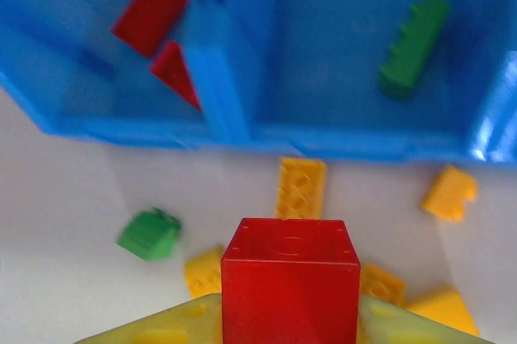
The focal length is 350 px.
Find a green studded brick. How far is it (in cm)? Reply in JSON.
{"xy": [411, 45], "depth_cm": 23.5}
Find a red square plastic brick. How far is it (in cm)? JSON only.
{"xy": [288, 268], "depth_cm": 7.9}
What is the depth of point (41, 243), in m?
0.32
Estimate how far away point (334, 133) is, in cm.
21.8
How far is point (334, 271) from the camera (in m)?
0.08
